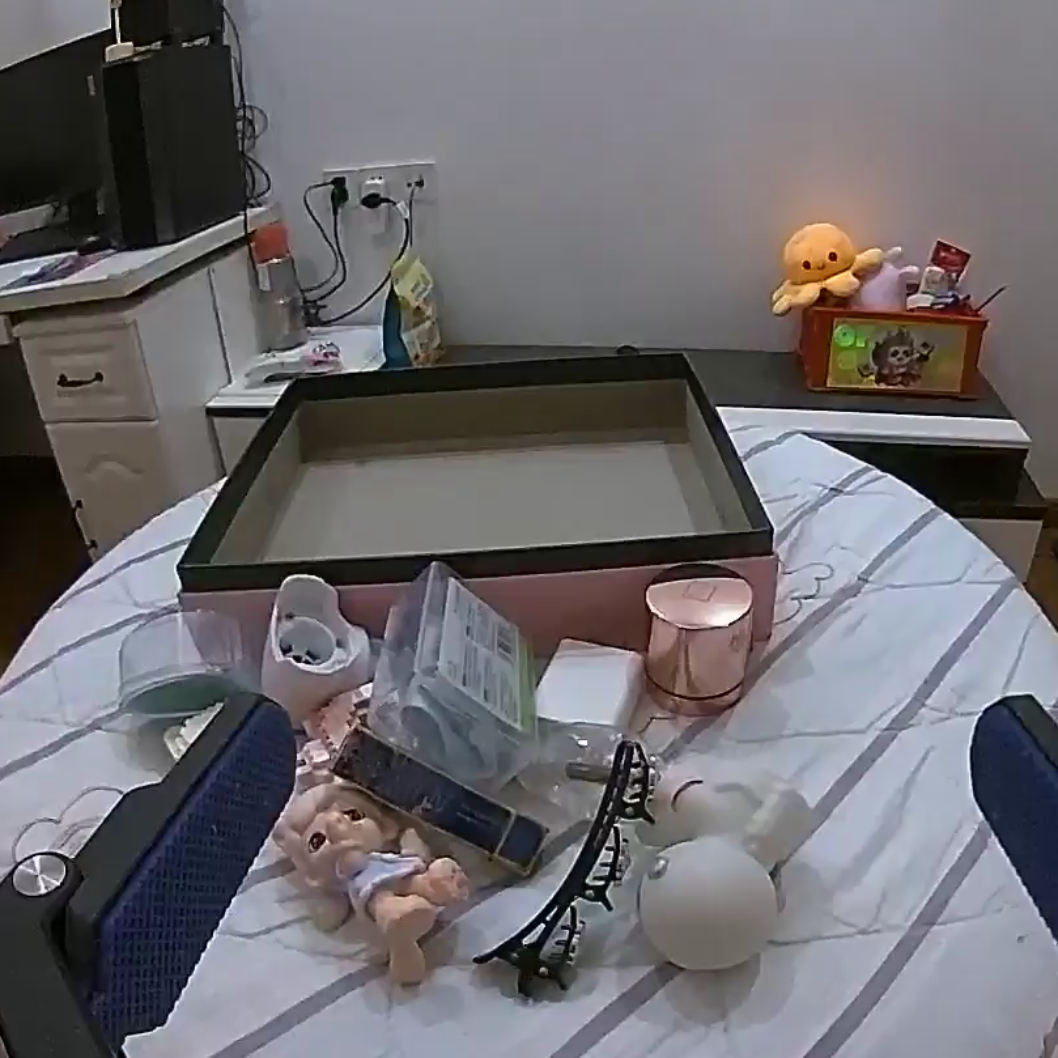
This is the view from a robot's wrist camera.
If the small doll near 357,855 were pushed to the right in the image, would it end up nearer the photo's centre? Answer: Yes.
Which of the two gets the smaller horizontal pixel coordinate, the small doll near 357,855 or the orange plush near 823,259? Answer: The small doll.
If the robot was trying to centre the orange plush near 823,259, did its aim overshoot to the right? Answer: No.
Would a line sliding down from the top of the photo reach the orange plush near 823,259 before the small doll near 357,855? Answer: Yes.
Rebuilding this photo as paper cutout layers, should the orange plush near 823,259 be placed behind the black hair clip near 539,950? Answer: Yes.
